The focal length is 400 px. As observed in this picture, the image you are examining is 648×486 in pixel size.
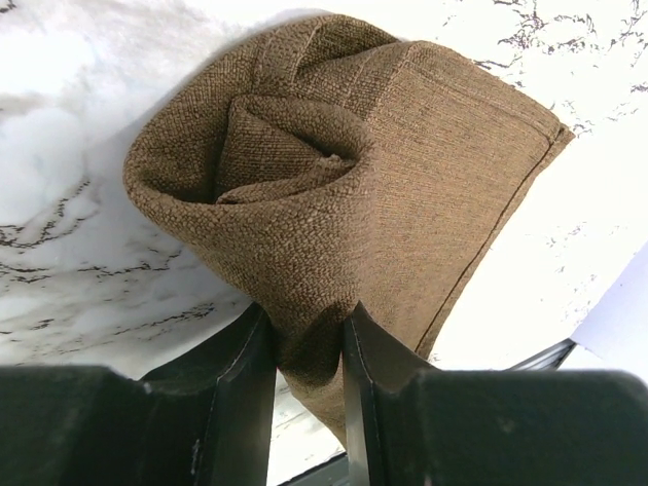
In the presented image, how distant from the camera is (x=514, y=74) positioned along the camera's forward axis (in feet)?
0.54

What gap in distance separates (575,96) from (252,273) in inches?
7.69

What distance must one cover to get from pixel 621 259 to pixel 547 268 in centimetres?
26.4

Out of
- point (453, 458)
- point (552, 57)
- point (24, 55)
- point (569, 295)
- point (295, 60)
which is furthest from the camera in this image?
point (569, 295)

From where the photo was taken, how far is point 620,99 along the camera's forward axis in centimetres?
23.6

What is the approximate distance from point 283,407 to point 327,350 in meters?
0.10

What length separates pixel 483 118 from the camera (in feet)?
0.54

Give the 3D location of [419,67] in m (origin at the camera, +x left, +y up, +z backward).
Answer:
(-0.030, 0.056, -0.128)

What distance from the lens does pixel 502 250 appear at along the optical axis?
262mm

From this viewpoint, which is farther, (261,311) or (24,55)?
(261,311)

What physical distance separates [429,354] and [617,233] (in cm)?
28.2

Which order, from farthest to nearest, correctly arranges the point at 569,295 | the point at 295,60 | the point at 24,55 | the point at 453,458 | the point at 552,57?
the point at 569,295, the point at 552,57, the point at 295,60, the point at 24,55, the point at 453,458

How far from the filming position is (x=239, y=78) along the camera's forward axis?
98 mm

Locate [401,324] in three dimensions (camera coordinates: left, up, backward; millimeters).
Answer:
(-45, -47, -232)

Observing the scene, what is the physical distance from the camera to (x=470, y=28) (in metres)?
0.13

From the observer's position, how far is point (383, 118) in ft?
0.43

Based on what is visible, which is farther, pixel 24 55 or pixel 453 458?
pixel 24 55

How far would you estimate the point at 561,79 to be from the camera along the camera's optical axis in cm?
18.6

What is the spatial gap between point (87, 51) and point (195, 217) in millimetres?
38

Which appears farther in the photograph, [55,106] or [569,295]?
[569,295]

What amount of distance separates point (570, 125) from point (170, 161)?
0.702 feet

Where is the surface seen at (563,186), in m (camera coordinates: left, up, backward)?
(-0.157, 0.037, -0.261)

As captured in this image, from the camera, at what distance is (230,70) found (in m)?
0.10
